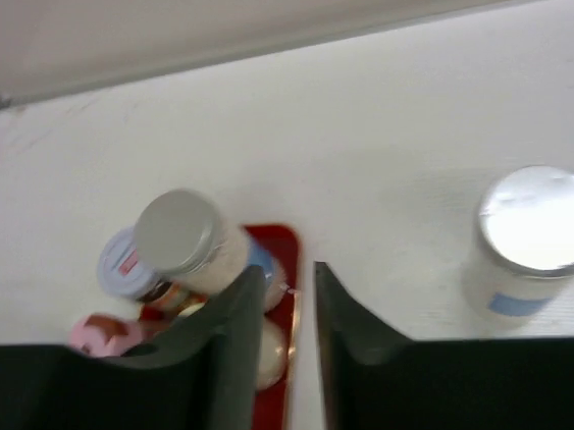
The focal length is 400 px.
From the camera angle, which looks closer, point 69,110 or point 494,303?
point 494,303

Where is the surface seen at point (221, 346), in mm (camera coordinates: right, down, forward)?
(-13, 26, 80)

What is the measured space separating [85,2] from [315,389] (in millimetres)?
527

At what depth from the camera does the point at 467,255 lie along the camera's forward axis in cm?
33.5

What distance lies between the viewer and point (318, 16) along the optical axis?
502 millimetres

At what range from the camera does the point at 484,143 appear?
37.1 cm

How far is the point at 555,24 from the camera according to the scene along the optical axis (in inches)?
15.71

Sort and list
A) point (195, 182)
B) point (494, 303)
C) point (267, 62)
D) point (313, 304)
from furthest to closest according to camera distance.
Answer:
point (267, 62), point (195, 182), point (313, 304), point (494, 303)

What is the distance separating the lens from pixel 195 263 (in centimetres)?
25.3

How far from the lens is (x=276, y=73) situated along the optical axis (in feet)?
1.66

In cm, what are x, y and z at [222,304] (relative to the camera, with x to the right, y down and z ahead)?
(-1.6, 2.3, 10.4)

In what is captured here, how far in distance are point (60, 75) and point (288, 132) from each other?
0.43 meters

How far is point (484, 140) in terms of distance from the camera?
14.67 inches

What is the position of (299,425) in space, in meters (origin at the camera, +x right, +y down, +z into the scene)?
(0.010, 0.173, 0.325)

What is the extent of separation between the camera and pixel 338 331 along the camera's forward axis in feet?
0.27

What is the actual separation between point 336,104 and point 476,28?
17.2 centimetres

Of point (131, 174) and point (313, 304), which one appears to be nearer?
point (313, 304)

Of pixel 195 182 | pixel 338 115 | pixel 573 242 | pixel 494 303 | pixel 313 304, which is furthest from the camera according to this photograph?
pixel 195 182

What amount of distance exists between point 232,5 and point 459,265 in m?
0.40

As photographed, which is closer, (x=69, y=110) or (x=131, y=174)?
(x=131, y=174)

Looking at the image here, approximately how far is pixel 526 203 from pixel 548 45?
29.6 cm

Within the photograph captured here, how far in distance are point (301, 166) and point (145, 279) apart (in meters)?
0.20

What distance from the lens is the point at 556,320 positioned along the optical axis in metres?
0.29
